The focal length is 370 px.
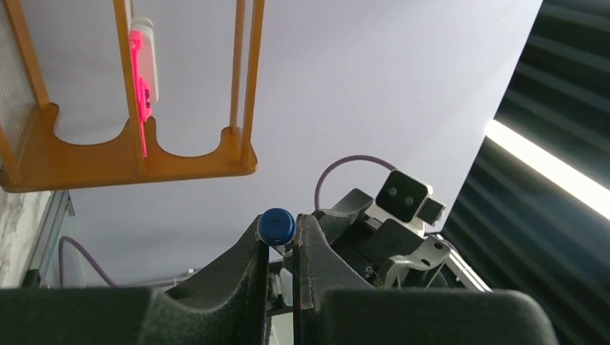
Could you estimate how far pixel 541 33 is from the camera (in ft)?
7.23

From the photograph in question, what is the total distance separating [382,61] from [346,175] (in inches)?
10.91

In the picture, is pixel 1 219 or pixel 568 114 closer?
pixel 1 219

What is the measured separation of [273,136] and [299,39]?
7.77 inches

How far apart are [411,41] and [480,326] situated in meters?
0.81

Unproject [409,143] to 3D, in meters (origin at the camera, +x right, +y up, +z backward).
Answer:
(0.256, 0.072, -0.912)

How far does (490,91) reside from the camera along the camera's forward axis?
91.8 cm

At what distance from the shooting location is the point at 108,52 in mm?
567

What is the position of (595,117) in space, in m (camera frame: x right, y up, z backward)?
(1.582, 0.300, -2.016)

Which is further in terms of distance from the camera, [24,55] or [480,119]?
[480,119]

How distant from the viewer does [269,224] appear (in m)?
0.12

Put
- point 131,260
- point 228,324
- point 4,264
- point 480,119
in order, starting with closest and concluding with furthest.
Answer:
point 228,324 → point 4,264 → point 131,260 → point 480,119

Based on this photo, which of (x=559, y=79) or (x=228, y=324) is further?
(x=559, y=79)

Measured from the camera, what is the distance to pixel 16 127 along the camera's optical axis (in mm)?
432

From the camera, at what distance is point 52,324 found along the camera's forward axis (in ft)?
0.10

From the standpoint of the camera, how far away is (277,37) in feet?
2.16

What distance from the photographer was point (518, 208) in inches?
94.18

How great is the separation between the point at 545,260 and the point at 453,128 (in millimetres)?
1833

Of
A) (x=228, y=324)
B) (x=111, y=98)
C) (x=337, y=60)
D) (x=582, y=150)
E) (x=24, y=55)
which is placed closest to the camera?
(x=228, y=324)

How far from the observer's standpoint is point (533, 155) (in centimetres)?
210.1

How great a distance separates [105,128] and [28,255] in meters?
0.26

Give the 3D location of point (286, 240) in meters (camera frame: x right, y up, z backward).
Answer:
(-0.006, -0.021, -0.114)

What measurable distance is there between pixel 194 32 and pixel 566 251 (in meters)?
2.39
